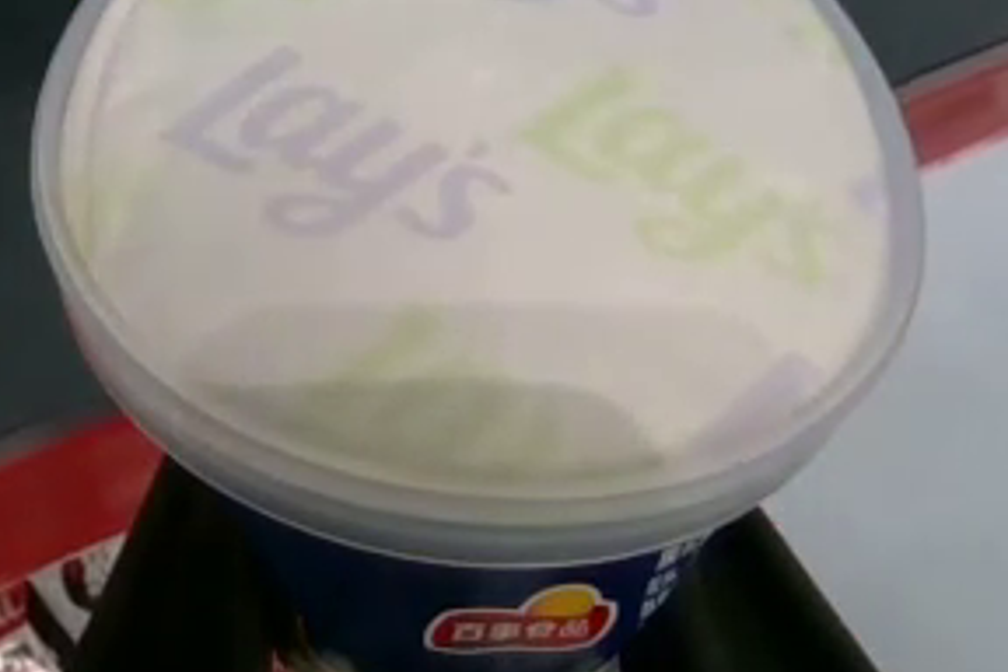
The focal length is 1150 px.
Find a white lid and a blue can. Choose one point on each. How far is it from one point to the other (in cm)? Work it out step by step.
White lid: pixel (477, 176), depth ≈ 7.6 cm
Blue can: pixel (439, 663), depth ≈ 8.8 cm
Gap in the image plane ≈ 3.5 cm
Depth gap = 8.8 − 7.6 = 1.2 cm
Straight-line distance = √(gap in the image plane² + depth gap²) = √(3.5² + 1.2²) = 3.7 cm
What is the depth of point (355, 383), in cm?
7.0
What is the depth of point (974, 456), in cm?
153.1
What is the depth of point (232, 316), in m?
0.072
